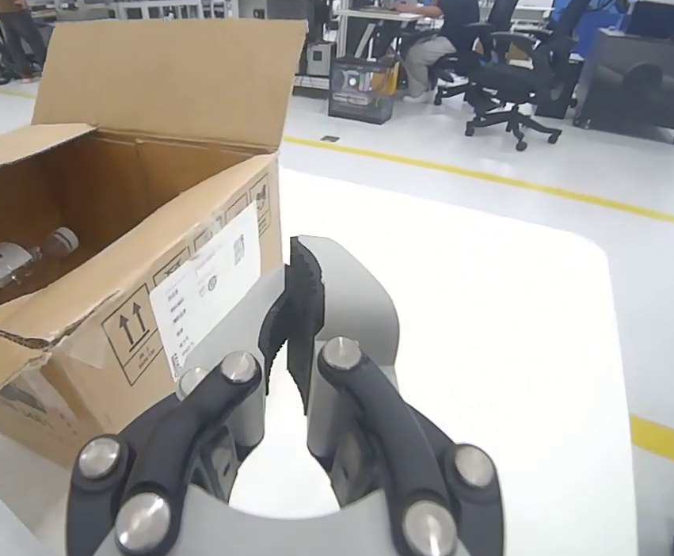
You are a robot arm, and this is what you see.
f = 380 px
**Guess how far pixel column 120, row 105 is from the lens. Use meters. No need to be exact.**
Roughly 0.33 m.

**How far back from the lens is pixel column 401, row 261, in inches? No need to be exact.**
It's about 19 in away.

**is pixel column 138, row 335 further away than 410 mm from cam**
no

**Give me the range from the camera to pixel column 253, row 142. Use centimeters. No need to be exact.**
29 cm, roughly.

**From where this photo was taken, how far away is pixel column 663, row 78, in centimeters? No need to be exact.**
Maybe 260 cm.

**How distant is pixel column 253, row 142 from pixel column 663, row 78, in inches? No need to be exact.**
It's about 136 in.

